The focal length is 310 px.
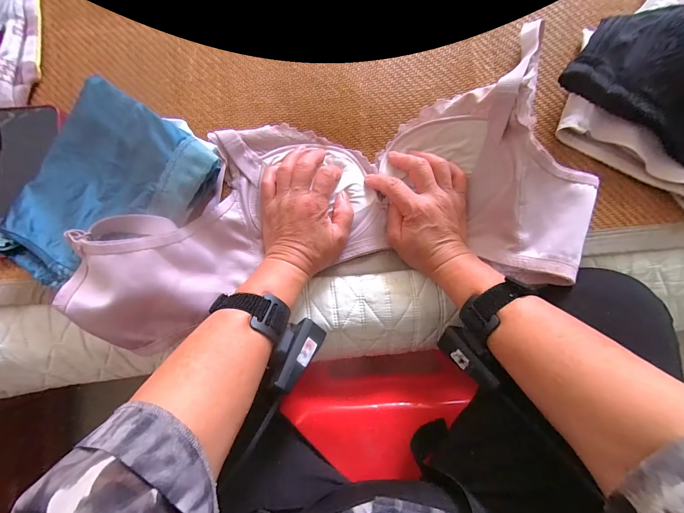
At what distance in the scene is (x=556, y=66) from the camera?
1.089ft

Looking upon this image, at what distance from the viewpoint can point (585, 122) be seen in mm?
310

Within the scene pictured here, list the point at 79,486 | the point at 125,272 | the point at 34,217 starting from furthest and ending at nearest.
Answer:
the point at 34,217, the point at 125,272, the point at 79,486

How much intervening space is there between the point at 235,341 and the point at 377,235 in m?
0.18

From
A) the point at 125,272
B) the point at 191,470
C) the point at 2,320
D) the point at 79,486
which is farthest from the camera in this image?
the point at 2,320

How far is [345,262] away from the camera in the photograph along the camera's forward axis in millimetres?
346

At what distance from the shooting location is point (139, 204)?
11.43 inches

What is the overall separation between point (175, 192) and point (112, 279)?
0.09m

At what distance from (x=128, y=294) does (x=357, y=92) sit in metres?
0.30

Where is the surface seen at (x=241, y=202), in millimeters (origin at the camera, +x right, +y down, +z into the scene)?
(-108, -58, 336)

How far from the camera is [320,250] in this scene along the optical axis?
315mm

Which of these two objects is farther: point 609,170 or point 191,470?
point 609,170

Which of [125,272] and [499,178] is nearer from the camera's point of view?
[125,272]

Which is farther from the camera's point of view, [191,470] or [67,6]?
[67,6]

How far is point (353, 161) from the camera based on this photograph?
1.143 ft

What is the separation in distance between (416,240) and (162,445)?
9.91 inches

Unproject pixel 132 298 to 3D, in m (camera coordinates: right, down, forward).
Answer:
(-0.179, 0.036, 0.267)

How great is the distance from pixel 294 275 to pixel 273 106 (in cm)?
19.1

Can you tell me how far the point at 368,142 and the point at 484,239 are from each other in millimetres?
165

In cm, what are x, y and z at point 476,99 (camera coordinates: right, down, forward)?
(13.2, -15.4, 30.1)

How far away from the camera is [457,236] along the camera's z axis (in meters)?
0.32

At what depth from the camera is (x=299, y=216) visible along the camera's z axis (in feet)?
1.02

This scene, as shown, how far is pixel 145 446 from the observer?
17.0cm
